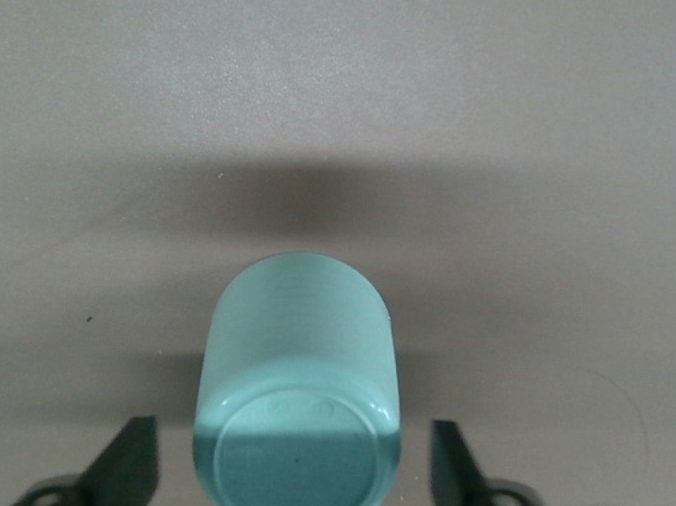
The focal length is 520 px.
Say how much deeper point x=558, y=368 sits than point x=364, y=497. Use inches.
3.3 inches.
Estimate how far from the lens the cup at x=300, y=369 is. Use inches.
5.2 inches.
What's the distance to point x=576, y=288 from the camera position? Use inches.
8.4 inches.
